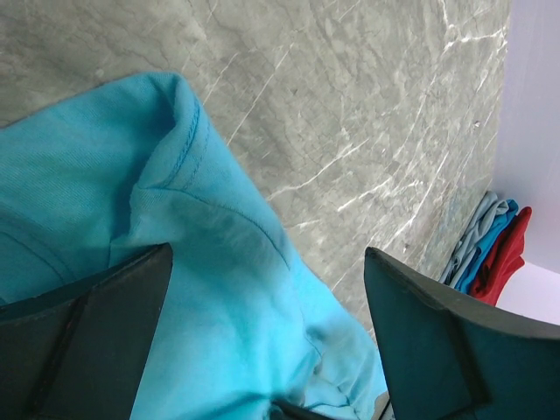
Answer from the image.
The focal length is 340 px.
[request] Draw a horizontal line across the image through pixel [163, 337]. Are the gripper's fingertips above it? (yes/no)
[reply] Yes
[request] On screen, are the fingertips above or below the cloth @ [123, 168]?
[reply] Below
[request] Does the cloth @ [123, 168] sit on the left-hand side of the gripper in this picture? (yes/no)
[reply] Yes
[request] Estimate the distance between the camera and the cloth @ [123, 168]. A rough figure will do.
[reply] 122 millimeters
